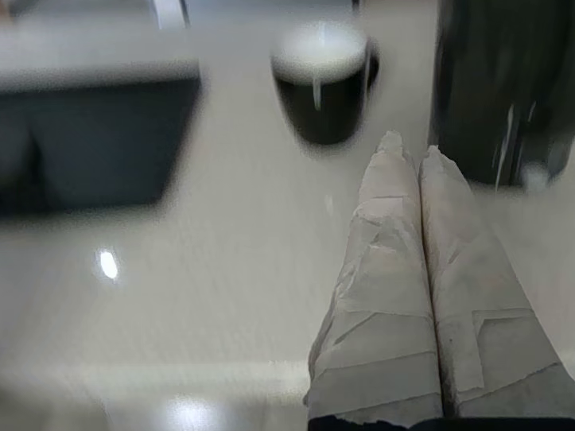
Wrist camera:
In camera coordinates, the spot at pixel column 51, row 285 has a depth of 40.0 centimeters.
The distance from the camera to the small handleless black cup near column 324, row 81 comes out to 41.9 centimeters.
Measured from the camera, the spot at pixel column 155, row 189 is 45.5 centimeters away.
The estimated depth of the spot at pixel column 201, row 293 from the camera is 37.8 centimeters.
